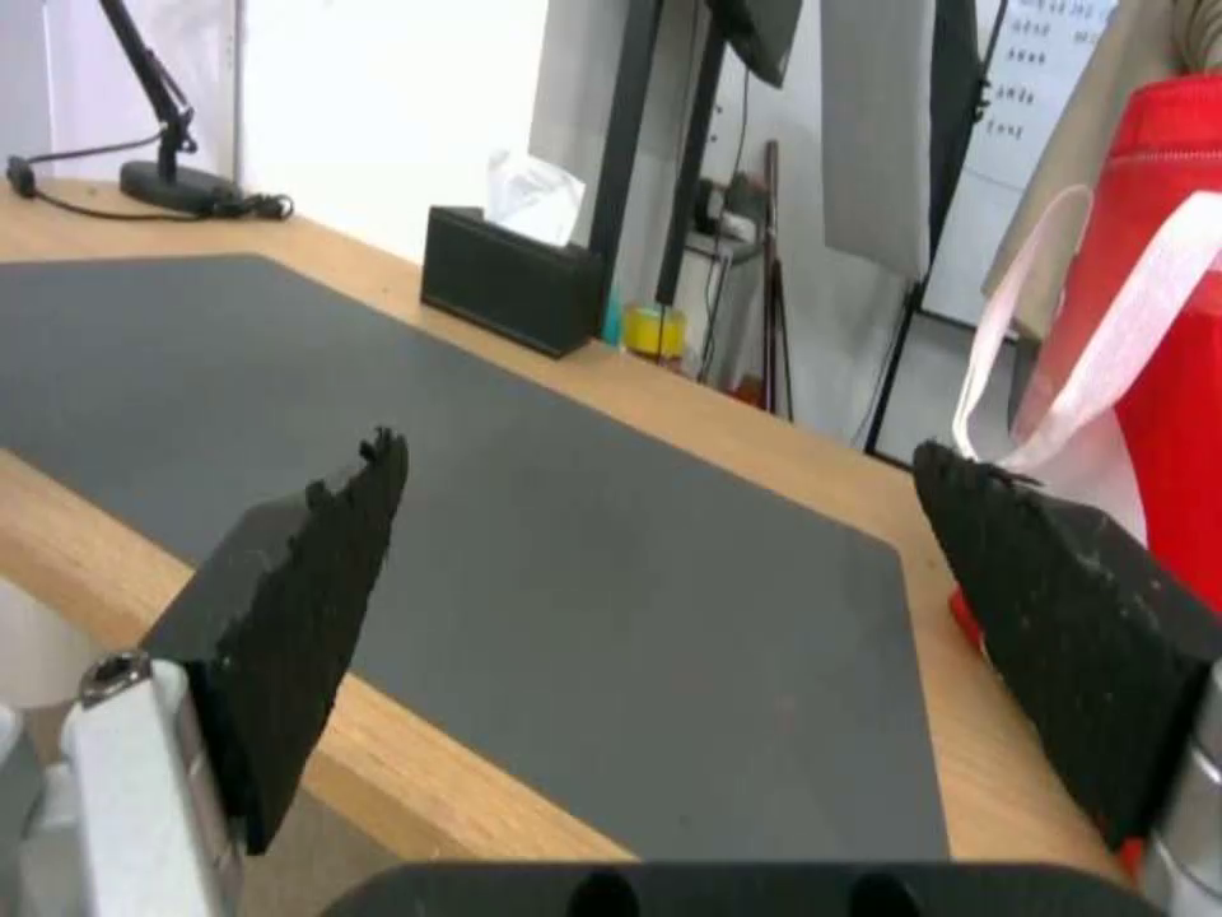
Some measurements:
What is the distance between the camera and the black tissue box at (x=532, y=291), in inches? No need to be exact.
Approximately 30 in.
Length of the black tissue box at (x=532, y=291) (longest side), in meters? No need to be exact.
Approximately 0.24 m.
